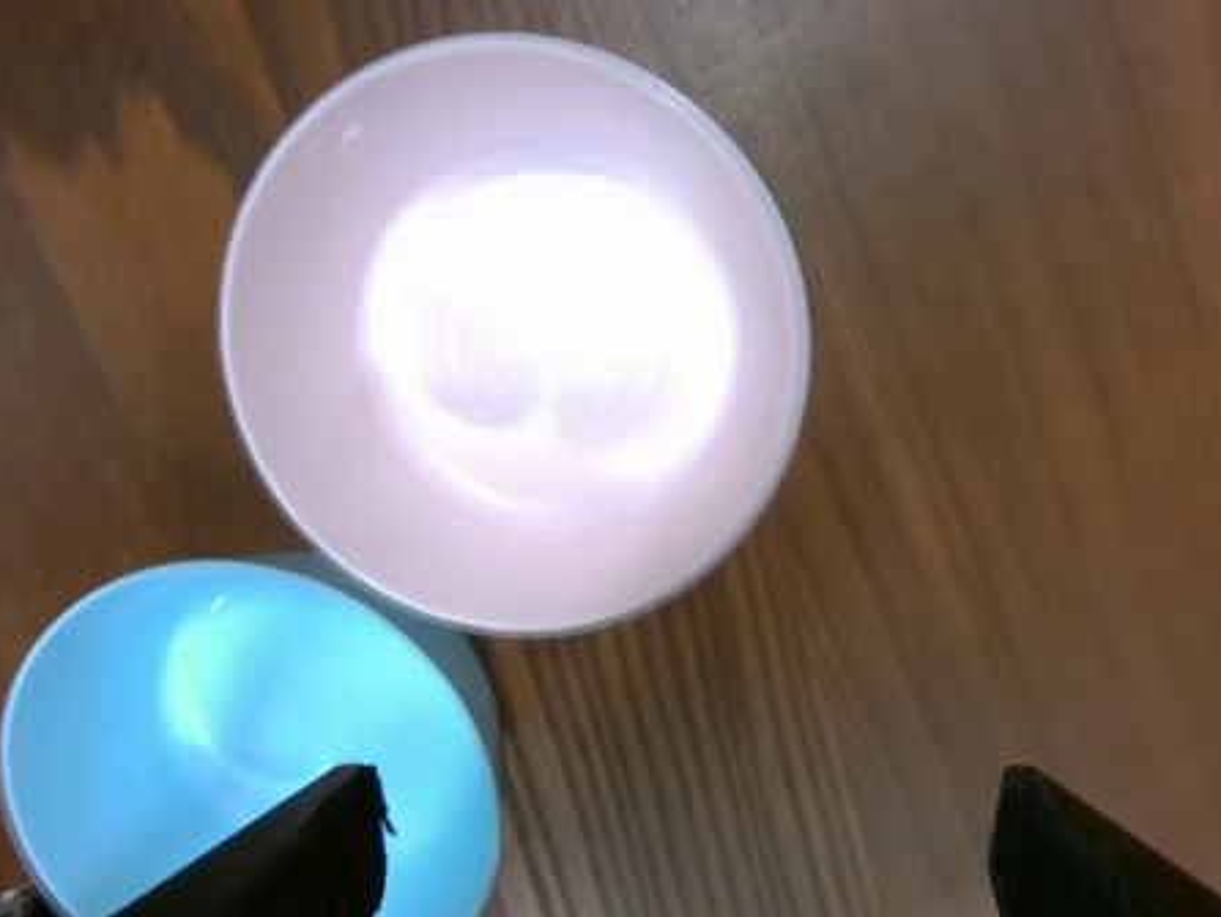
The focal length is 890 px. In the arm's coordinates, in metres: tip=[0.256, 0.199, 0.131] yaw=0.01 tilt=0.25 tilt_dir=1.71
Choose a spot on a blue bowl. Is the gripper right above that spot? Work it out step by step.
Blue bowl: at (214, 682)
Spot straight below the gripper: (702, 561)
Offset right in the image: about -0.139 m
Offset up in the image: about -0.054 m
Image right, in the arm's axes = (cos(yaw), sin(yaw)) = (cos(0.01), sin(0.01)) = (1.000, 0.010)
Image up, in the arm's axes = (-sin(yaw), cos(yaw)) = (-0.010, 1.000)
Move = offset right * image right + offset up * image up = -0.139 * (1.000, 0.010) + (-0.054) * (-0.010, 1.000) = (-0.138, -0.055) m
Target = tip + move = (0.256, 0.199) + (-0.138, -0.055) = (0.118, 0.144) m
Length of the move = sqrt((-0.138)^2 + (-0.055)^2) = 0.149 m
Lined up (within 0.02 m)? 0.149 >= 0.02, so no
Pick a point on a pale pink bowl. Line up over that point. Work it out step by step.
Pale pink bowl: at (518, 302)
Spot straight below the gripper: (702, 561)
Offset right in the image: about -0.047 m
Offset up in the image: about 0.053 m
Image right, in the arm's axes = (cos(yaw), sin(yaw)) = (cos(0.01), sin(0.01)) = (1.000, 0.010)
Image up, in the arm's axes = (-sin(yaw), cos(yaw)) = (-0.010, 1.000)
Move = offset right * image right + offset up * image up = -0.047 * (1.000, 0.010) + 0.053 * (-0.010, 1.000) = (-0.048, 0.053) m
Target = tip + move = (0.256, 0.199) + (-0.048, 0.053) = (0.208, 0.252) m
Length of the move = sqrt((-0.048)^2 + 0.053^2) = 0.072 m
Lined up already (within 0.02 m)? 0.072 >= 0.02, so no
